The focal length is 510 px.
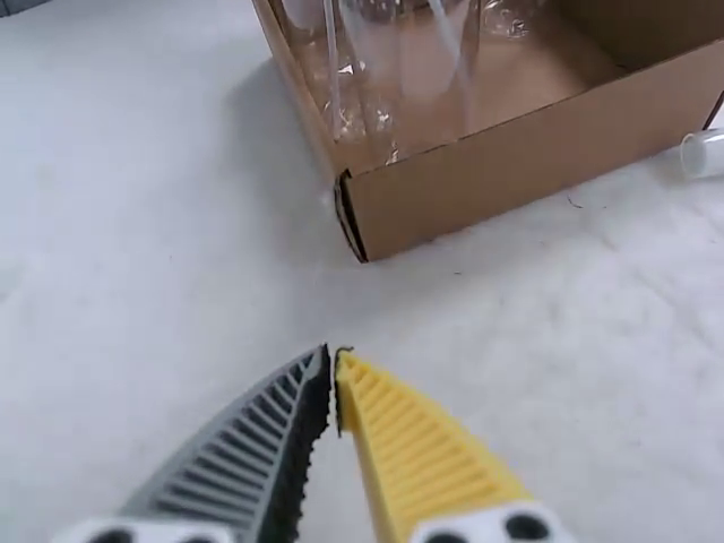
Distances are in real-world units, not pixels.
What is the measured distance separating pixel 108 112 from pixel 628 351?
0.29 meters

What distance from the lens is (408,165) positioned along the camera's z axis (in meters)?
0.17

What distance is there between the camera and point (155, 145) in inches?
10.69

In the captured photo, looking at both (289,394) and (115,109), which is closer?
(289,394)

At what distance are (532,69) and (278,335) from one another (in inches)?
7.19

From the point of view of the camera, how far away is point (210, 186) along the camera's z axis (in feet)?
0.82

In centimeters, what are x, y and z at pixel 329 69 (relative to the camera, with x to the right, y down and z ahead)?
(-1.8, -10.8, 27.3)

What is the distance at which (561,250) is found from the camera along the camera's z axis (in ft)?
0.66

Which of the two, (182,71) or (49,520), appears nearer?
(49,520)

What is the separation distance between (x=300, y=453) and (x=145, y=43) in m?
0.32

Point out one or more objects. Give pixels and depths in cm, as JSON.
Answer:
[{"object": "box", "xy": [532, 158], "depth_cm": 19.1}]

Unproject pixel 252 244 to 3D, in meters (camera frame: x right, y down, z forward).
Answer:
(-0.049, -0.012, 0.225)

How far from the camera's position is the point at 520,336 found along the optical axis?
18.4cm

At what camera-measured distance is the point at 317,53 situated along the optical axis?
280mm

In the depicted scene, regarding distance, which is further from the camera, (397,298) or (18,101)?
(18,101)

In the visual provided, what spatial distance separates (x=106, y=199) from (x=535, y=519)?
0.25 meters

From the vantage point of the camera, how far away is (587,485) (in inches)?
6.12

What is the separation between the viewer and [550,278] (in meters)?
0.19
